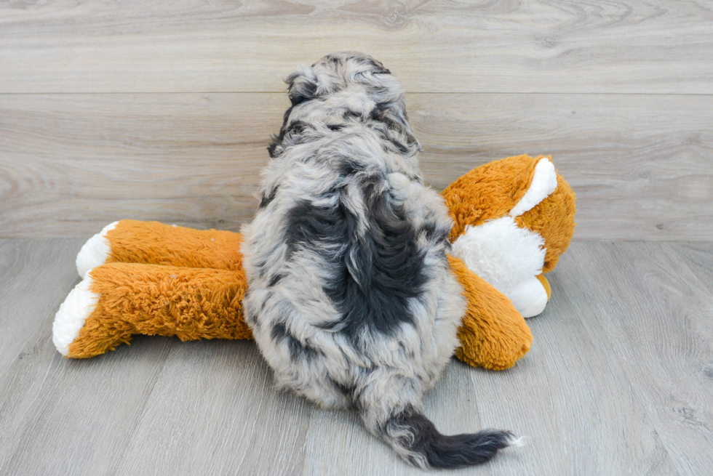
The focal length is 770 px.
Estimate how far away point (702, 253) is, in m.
0.831
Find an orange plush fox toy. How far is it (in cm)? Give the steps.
Pixel: (216, 283)
Opposite edges: (60, 308), (569, 239)
Span in the image = sqrt((569 - 60)^2 + (308 - 239)^2) = 514 px
Actual span ≈ 45.4 cm
Distance = focal length * actual span / span in the image = 770 * 45.4 / 514 = 68.0 cm
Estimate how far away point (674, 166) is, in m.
0.813
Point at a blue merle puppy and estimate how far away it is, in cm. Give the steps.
Pixel: (356, 262)
Opposite edges: (316, 65), (406, 460)
Span in the image = sqrt((406 - 316)^2 + (460 - 65)^2) = 405 px
Actual span ≈ 30.8 cm
Distance = focal length * actual span / span in the image = 770 * 30.8 / 405 = 58.6 cm
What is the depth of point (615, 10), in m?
0.743
